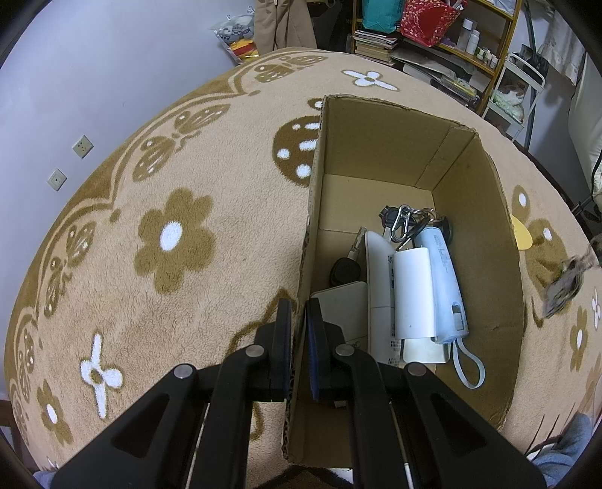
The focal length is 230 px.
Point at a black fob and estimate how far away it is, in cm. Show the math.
Location: (344, 270)
Opposite edges: (329, 274), (360, 266)
Span in pixels = √((360 − 329)² + (274 − 266)²) = 32 px
Physical span ≈ 2.9 cm
Distance from the camera = focal length × physical span / span in pixels = 230 × 2.9 / 32 = 20.8 cm
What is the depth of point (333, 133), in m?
0.19
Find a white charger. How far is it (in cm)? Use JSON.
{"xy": [412, 293], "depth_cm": 14.0}
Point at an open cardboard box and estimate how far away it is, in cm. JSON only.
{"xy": [485, 210], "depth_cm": 14.1}
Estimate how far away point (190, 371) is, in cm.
6.6
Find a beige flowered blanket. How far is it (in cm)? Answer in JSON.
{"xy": [181, 233], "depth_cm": 23.8}
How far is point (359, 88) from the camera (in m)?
0.33
